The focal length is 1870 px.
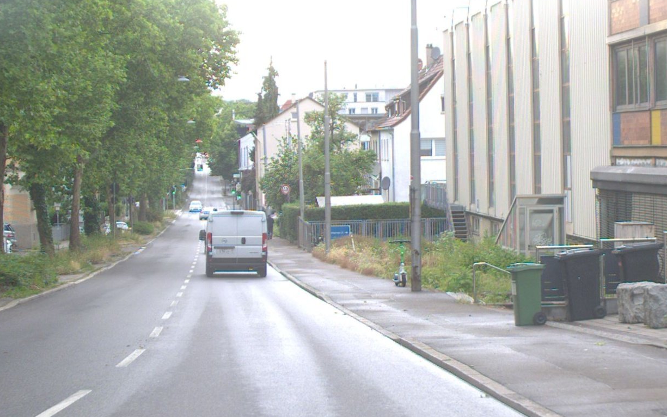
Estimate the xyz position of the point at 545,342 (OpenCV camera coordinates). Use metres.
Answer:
(2.61, 1.63, 22.93)

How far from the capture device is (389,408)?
1533cm

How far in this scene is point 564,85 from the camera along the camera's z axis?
66.9m

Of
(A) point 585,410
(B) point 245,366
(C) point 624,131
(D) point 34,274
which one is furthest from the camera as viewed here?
(C) point 624,131

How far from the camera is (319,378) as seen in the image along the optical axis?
61.0 ft

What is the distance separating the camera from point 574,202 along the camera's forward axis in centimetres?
5665

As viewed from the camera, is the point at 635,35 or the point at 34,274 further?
the point at 635,35

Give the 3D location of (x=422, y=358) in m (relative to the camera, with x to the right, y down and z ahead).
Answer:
(1.03, 1.73, 21.69)

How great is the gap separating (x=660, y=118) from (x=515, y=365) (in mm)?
34303

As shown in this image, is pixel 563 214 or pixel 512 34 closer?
pixel 563 214

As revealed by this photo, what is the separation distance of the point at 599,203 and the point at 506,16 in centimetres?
2016

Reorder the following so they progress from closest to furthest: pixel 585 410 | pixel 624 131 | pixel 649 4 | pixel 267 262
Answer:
pixel 585 410 < pixel 649 4 < pixel 624 131 < pixel 267 262

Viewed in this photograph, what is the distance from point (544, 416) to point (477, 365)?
488 cm

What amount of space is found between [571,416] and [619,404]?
84 centimetres

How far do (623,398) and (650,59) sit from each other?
39.2 m

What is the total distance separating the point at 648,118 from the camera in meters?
53.8

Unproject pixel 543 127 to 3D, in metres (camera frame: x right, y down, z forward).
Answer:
(8.04, -3.10, 71.83)

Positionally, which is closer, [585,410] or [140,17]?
[585,410]

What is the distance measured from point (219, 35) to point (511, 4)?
40.8ft

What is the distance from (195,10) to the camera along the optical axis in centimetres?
8004

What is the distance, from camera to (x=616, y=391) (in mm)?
15809

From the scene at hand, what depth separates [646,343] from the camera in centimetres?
2227

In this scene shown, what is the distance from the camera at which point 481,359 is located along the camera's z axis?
20.0 m
